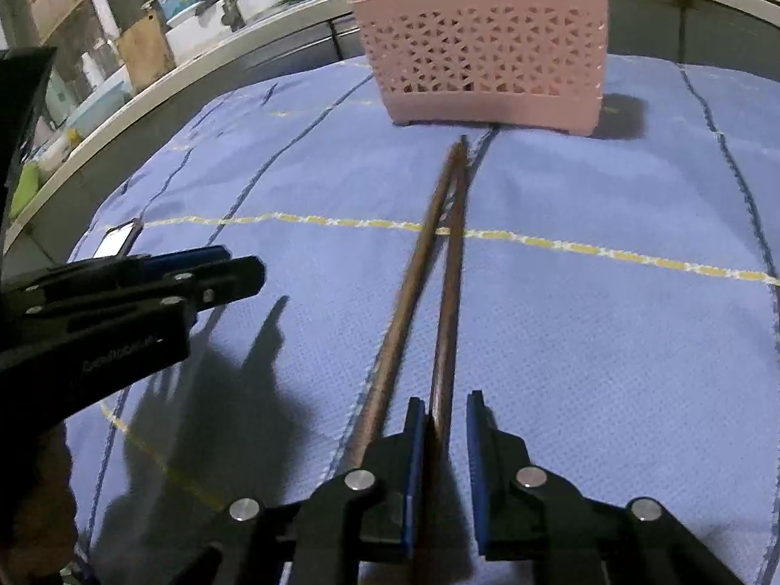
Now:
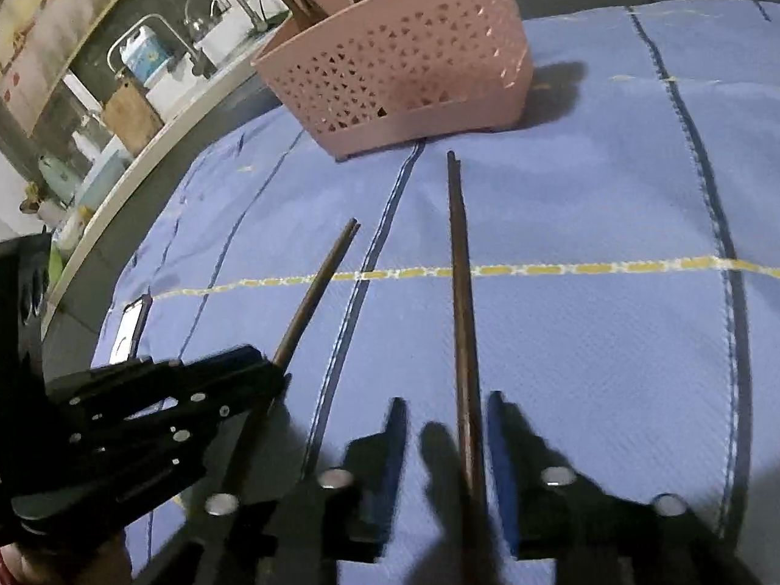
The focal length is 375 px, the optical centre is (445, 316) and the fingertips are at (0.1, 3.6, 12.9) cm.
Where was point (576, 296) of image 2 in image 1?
[656, 284]
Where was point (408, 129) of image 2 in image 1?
[487, 111]
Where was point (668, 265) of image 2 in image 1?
[730, 273]
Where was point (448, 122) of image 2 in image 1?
[529, 115]
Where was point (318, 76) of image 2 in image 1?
[419, 33]
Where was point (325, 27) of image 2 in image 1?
out of view
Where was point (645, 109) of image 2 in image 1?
[702, 150]
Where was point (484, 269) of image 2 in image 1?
[573, 246]
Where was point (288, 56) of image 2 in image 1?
[396, 5]
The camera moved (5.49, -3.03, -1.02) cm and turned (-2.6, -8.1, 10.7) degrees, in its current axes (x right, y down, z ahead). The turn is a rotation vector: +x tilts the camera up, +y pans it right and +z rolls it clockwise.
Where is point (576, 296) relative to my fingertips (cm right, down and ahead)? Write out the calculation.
Match in image 1: (656, 284)
Lens distortion: too large to triangulate
Depth ≈ 13.4 cm
Right of the camera ≈ 4.9 cm
Down from the camera ≈ -0.8 cm
Offset = (right, down, depth) - fingertips = (4.9, -0.8, 13.4) - (0.1, 3.6, 12.9) = (4.8, -4.4, 0.5) cm
Between the fingers? no
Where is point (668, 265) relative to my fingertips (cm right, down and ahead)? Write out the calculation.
Match in image 1: (730, 273)
Lens distortion: too large to triangulate
Depth ≈ 12.1 cm
Right of the camera ≈ 8.3 cm
Down from the camera ≈ -1.9 cm
Offset = (right, down, depth) - fingertips = (8.3, -1.9, 12.1) - (0.1, 3.6, 12.9) = (8.2, -5.5, -0.8) cm
Between the fingers? no
